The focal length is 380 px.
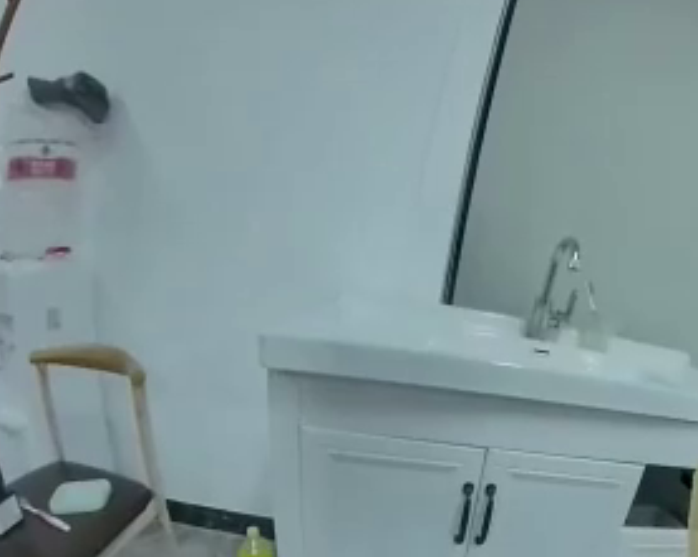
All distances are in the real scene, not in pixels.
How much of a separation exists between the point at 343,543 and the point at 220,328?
732 mm

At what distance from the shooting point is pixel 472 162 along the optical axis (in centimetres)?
112.6

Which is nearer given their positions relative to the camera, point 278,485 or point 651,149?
point 278,485

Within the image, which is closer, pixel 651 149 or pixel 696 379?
pixel 696 379

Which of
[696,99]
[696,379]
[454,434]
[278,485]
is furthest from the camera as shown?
[696,99]

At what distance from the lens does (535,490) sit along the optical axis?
502mm

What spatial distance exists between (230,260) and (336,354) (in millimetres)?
701

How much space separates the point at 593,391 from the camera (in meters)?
0.459

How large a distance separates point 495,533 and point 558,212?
92.9 centimetres

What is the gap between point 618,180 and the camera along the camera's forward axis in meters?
1.012

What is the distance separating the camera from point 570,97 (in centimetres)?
105.9

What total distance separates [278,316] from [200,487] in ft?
2.111

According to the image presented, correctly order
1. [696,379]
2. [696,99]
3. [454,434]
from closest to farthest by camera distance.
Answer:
[454,434] < [696,379] < [696,99]

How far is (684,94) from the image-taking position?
3.161 feet

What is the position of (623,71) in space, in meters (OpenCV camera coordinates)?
(0.764, -0.737, 1.018)

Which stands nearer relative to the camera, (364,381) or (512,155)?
(364,381)

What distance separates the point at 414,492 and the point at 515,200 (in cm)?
88.6

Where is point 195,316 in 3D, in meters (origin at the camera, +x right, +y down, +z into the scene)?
(-0.440, 0.090, 1.181)

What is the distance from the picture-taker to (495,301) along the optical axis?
3.608 feet

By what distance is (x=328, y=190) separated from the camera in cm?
107.4

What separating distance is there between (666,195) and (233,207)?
127.5 centimetres

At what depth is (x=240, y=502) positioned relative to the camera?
117.6 cm

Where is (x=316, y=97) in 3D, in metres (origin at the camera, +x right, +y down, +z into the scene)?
(-0.106, -0.471, 1.083)
